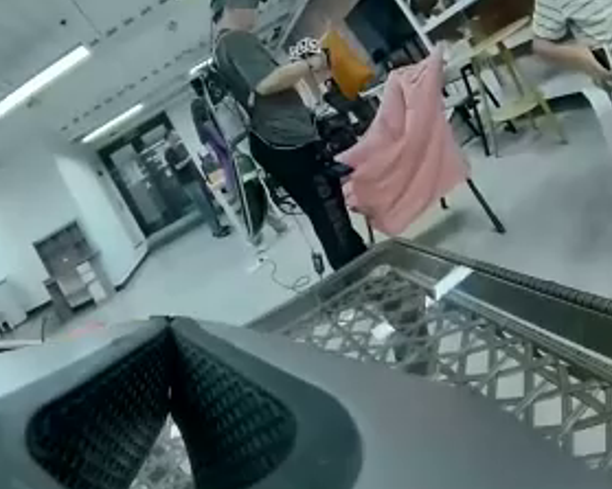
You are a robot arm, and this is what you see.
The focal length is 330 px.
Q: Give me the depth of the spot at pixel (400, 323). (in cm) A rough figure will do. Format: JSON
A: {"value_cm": 44}
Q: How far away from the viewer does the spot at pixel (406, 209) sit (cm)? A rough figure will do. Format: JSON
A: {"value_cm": 158}
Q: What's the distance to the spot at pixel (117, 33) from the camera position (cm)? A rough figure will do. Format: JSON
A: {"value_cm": 273}
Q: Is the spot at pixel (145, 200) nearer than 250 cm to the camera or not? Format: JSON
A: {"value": false}
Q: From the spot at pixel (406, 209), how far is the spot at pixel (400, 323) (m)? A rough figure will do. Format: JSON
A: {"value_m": 1.22}
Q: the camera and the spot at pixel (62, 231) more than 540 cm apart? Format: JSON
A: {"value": false}
